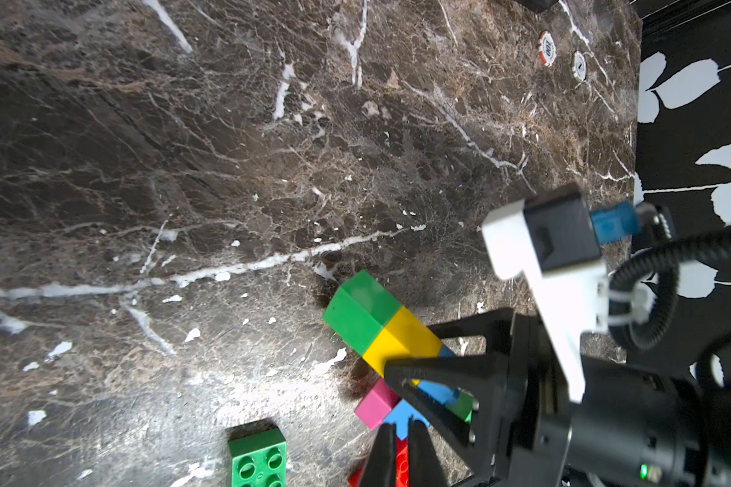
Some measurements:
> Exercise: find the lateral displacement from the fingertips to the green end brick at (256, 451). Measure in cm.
8.6 cm left
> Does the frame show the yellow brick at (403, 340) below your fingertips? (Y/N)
N
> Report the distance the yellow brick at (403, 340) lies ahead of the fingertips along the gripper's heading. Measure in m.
0.080 m
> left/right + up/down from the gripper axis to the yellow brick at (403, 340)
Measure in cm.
0.4 cm right and 3.3 cm down
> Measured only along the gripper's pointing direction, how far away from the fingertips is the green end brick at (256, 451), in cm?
5.5 cm
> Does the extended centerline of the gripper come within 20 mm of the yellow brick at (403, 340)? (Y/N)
N
